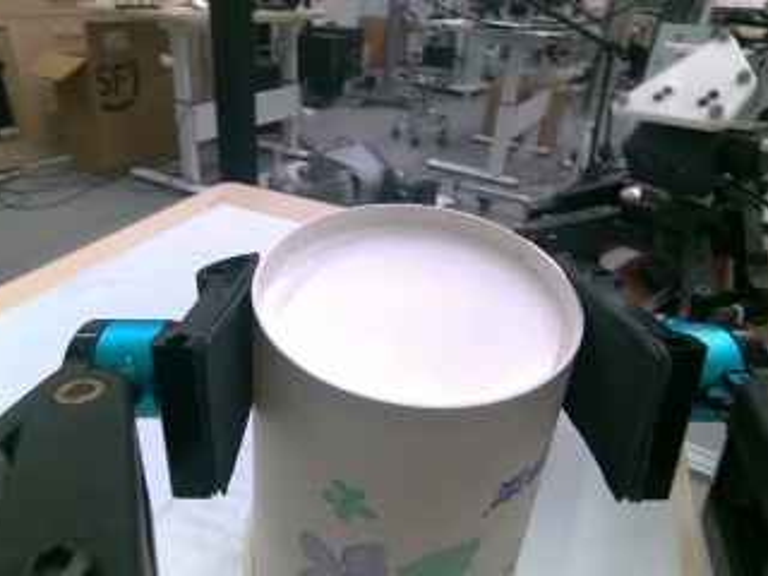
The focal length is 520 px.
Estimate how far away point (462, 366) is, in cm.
8.2
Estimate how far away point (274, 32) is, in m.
2.658
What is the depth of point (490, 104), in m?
3.364
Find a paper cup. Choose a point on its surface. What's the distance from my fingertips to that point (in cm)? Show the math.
Where the fingertips would meet: at (399, 322), depth ≈ 11.4 cm
Paper cup: at (421, 310), depth ≈ 9.1 cm
Ahead = object depth − fingertip depth = 9.1 − 11.4 = -2.3 cm
Right of the fingertips ≈ 0.2 cm
Down from the fingertips ≈ -0.3 cm
Straight-line distance = √(ahead² + right² + down²) = √((-2.3)² + 0.2² + (-0.3)²) = 2.3 cm
